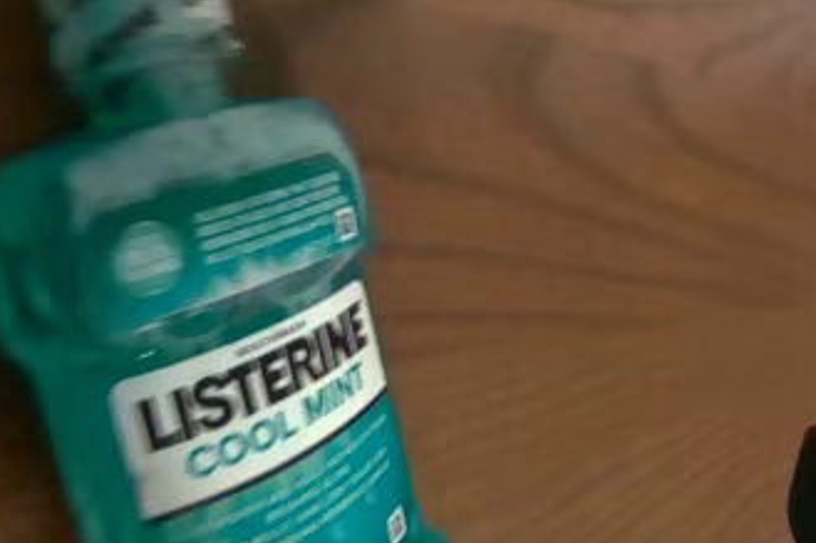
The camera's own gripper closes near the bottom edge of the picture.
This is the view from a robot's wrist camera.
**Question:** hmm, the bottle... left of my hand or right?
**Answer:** left

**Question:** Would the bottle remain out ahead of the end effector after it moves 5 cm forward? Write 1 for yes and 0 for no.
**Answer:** 0

